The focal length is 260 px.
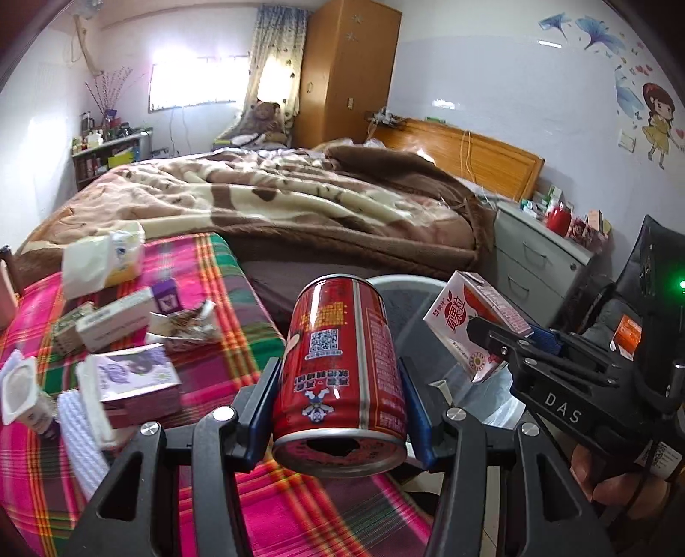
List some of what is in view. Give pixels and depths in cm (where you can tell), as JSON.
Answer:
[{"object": "bed", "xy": [278, 202], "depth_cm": 66.4}, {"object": "yoghurt cup", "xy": [22, 394]}, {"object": "red drink can", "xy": [341, 369], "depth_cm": 8.5}, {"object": "plaid table", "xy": [223, 356], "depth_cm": 22.9}, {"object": "tissue pack", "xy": [107, 262]}]

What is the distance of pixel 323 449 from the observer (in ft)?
0.257

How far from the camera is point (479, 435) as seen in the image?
62mm

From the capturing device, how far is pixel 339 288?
0.397 ft

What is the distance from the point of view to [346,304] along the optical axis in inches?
4.41

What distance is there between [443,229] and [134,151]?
229.3 cm

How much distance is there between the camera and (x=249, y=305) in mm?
293

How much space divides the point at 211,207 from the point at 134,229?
0.394m

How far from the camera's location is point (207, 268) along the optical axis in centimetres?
33.4

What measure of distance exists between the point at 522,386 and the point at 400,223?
2.229 feet

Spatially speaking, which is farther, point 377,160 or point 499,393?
point 377,160

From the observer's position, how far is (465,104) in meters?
1.152

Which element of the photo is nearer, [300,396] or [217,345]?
[300,396]

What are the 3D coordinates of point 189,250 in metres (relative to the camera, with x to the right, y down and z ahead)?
(-0.234, -0.070, 0.364)

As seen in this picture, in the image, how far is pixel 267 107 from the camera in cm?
193.0

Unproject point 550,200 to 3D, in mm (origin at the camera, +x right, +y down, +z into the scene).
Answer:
(963, -433, 850)

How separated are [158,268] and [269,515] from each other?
0.343 metres

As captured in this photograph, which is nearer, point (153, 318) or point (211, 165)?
point (153, 318)
